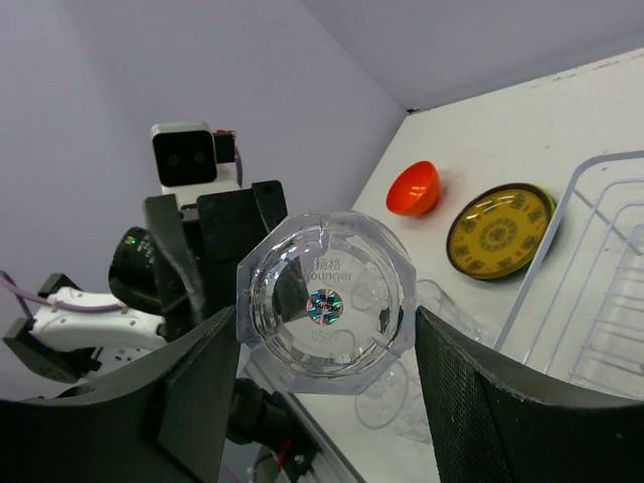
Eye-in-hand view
1. how much further back is the spot at pixel (588, 29) compared to the spot at pixel (524, 251)
10.4 centimetres
2. Pick the farther one: the spot at pixel (510, 22) or the spot at pixel (333, 216).
the spot at pixel (510, 22)
3. The spot at pixel (302, 23) closer than the spot at pixel (459, 22)? Write 1 for yes and 0 for no.
0
4. From where this photo was taken, how far away is the spot at pixel (230, 392)?
10.3 centimetres
